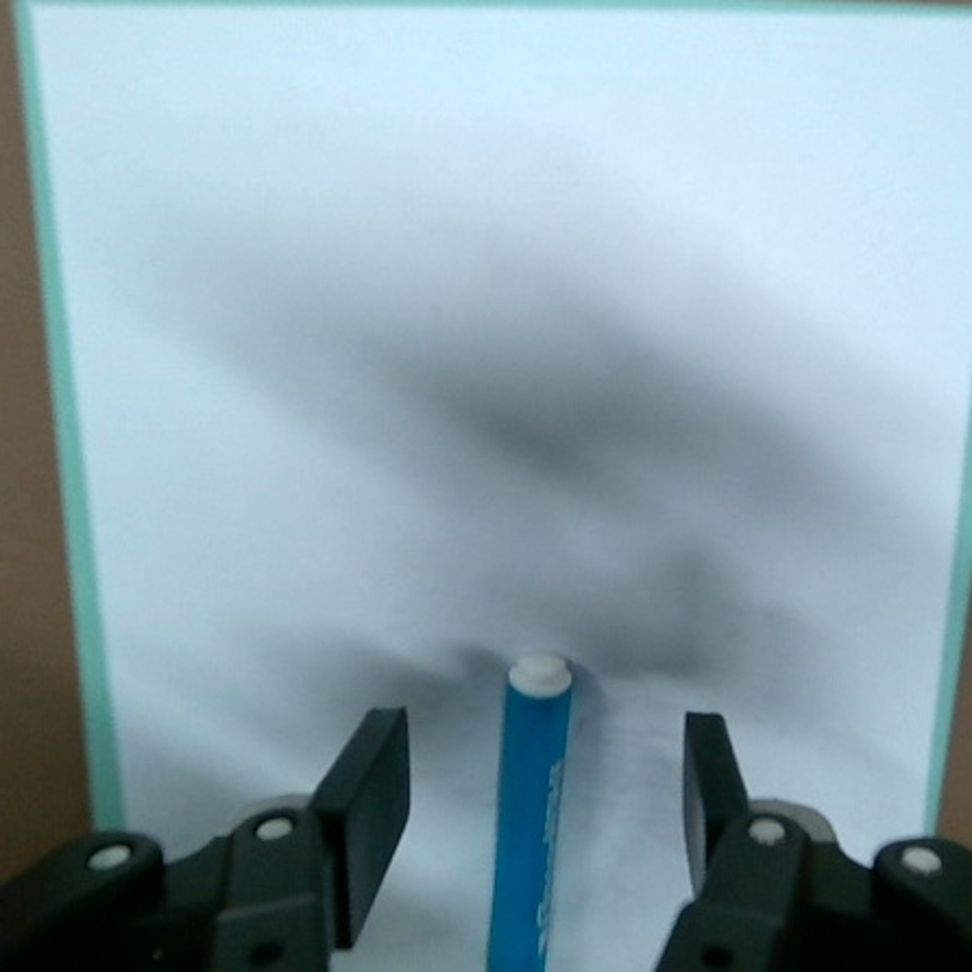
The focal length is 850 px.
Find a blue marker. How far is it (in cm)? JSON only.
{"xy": [530, 800], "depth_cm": 20.4}
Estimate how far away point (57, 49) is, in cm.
18.3
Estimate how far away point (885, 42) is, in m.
0.180
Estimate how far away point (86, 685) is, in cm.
21.5
